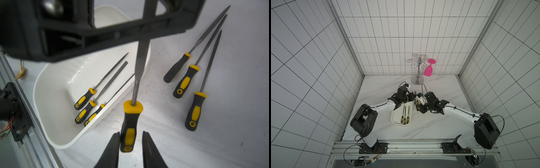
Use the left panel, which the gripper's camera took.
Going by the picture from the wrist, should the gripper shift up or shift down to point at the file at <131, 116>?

Up

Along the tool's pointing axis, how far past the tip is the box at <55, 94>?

Approx. 13.7 cm

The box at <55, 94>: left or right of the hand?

Left

